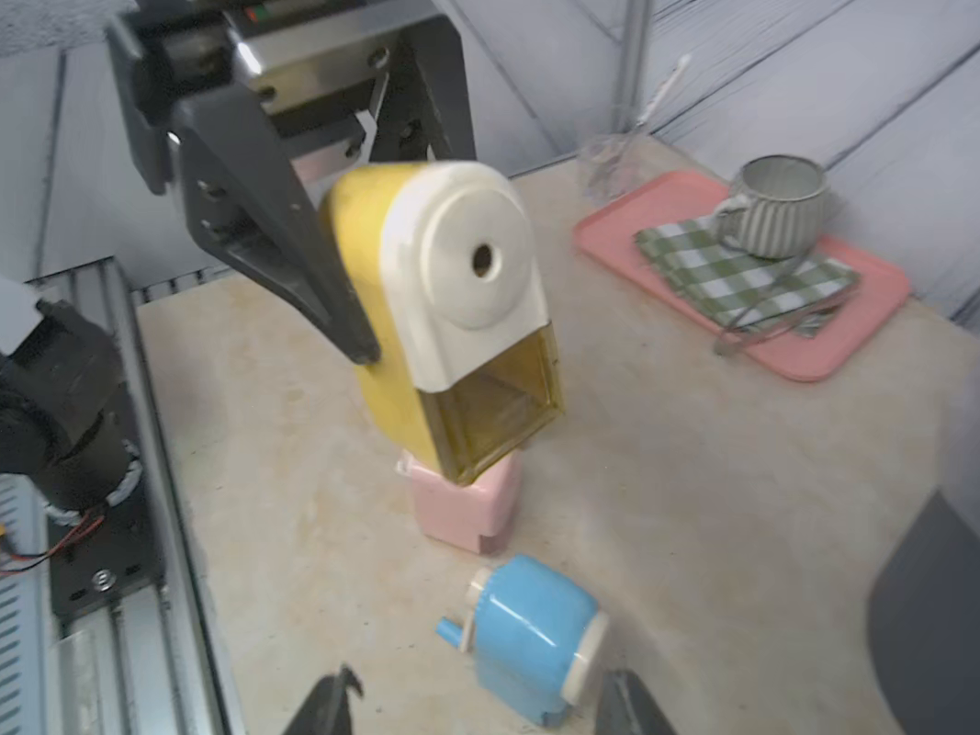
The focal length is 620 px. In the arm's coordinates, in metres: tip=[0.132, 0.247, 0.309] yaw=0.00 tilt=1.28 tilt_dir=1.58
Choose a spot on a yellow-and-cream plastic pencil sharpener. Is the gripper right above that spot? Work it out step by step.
Yellow-and-cream plastic pencil sharpener: pixel (444, 283)
Going straight down, the gripper lands: below the picture
Gap right in the picture ~ -0.010 m
Gap up in the picture ~ 0.084 m
Picture right, in the arm's axes = (cos(yaw), sin(yaw)) = (cos(0.00), sin(0.00)) = (1.000, 0.000)
Picture up, in the arm's axes = (-sin(yaw), cos(yaw)) = (0.000, 1.000)
Move = gap right * picture right + gap up * picture up = -0.010 * (1.000, 0.000) + 0.084 * (0.000, 1.000) = (-0.010, 0.084) m
New position = tip + move = (0.132, 0.247) + (-0.010, 0.084) = (0.122, 0.331) m
Length of the move = sqrt((-0.010)**2 + 0.084**2) = 0.085 m
Lined up (within 0.02 m)? 0.085 >= 0.02, so no
